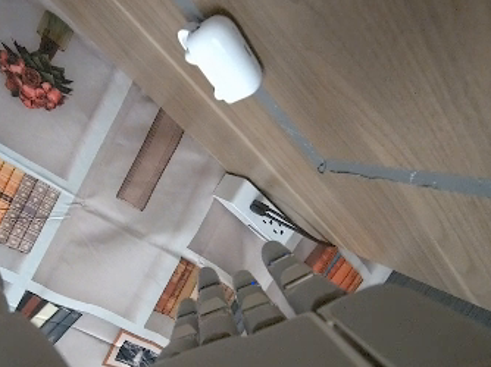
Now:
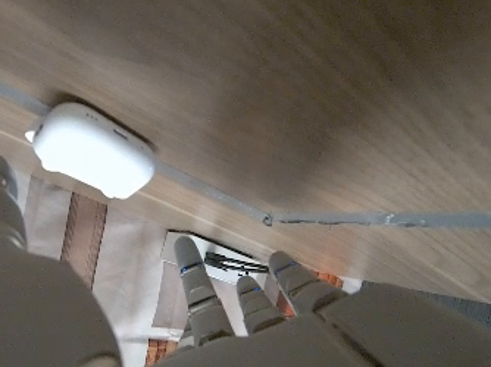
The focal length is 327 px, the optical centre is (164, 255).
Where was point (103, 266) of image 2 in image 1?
[165, 181]
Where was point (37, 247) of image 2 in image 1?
[120, 144]
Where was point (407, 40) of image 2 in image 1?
[440, 24]
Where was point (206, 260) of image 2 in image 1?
[251, 207]
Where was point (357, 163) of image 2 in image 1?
[400, 114]
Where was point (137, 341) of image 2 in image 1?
[172, 254]
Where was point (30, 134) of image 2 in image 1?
[183, 32]
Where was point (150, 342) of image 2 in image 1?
[181, 260]
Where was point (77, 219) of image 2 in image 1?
[157, 133]
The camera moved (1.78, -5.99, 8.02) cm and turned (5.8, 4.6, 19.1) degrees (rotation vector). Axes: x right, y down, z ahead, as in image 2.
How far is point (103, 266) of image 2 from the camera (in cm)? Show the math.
In image 1: (165, 181)
Lens distortion: small, but non-square pixels can throw off triangulation
Depth by eye ≈ 46.6 cm
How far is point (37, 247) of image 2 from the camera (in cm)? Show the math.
In image 1: (120, 144)
Lens distortion: small, but non-square pixels can throw off triangulation
Depth by eye ≈ 42.5 cm
